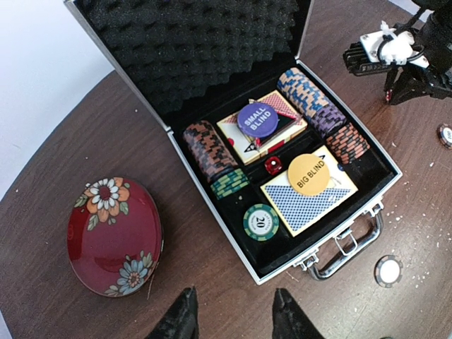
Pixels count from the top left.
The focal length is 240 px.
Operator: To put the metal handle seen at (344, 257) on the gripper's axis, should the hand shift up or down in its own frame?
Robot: Down
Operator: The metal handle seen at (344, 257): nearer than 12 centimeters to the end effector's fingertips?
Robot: No
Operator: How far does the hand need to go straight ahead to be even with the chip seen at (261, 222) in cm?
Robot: 14.4 centimeters
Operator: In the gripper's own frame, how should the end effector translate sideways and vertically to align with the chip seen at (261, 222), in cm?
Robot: Right by 2.9 centimeters; down by 6.0 centimeters
